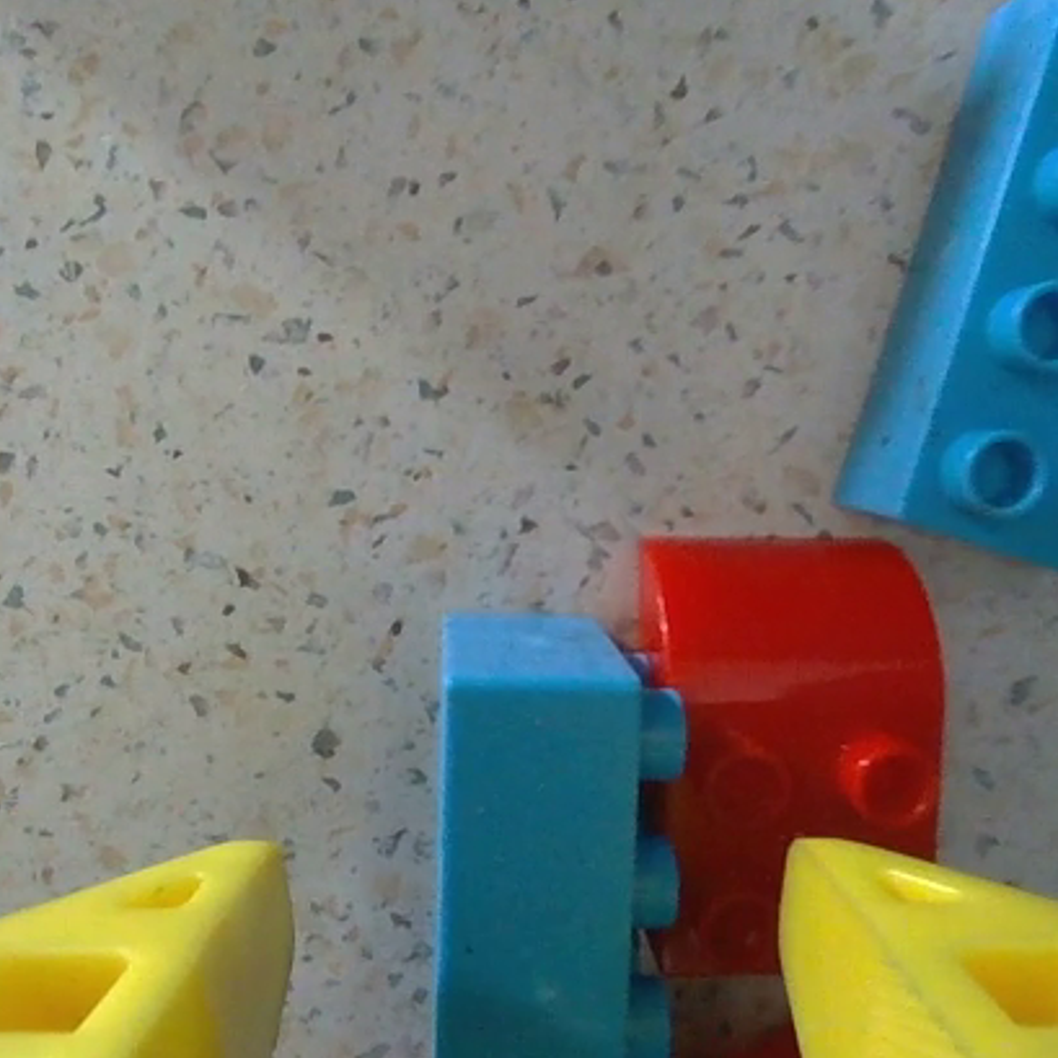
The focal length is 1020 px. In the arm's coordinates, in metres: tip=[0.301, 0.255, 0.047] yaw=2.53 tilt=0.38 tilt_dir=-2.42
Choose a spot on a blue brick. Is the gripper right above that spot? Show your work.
Blue brick: pixel (536, 867)
Spot straight below the gripper: (529, 871)
Offset right in the picture ≈ 0.000 m
Offset up in the picture ≈ 0.000 m
Picture right, in the arm's axes = (cos(yaw), sin(yaw)) = (cos(2.53), sin(2.53)) = (-0.819, 0.574)
Picture up, in the arm's axes = (-sin(yaw), cos(yaw)) = (-0.574, -0.819)
Move = offset right × picture right + offset up × picture up = 0.000 × (-0.819, 0.574) + 0.000 × (-0.574, -0.819) = (0.000, 0.000) m
Target = tip + move = (0.301, 0.255) + (0.000, 0.000) = (0.301, 0.255) m
Distance to move = √(0.000² + 0.000²) = 0.000 m
Lined up (within 0.02 m)? 0.000 < 0.02, so yes
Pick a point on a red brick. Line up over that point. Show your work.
Red brick: pixel (795, 751)
Spot straight below the gripper: (529, 871)
Offset right in the picture ≈ 0.030 m
Offset up in the picture ≈ 0.008 m
Picture right, in the arm's axes = (cos(yaw), sin(yaw)) = (cos(2.53), sin(2.53)) = (-0.819, 0.574)
Picture up, in the arm's axes = (-sin(yaw), cos(yaw)) = (-0.574, -0.819)
Move = offset right × picture right + offset up × picture up = 0.030 × (-0.819, 0.574) + 0.008 × (-0.574, -0.819) = (-0.029, 0.011) m
Target = tip + move = (0.301, 0.255) + (-0.029, 0.011) = (0.272, 0.266) m
Distance to move = √((-0.029)² + 0.011²) = 0.031 m
Already lined up (within 0.02 m)? 0.031 ≥ 0.02, so no
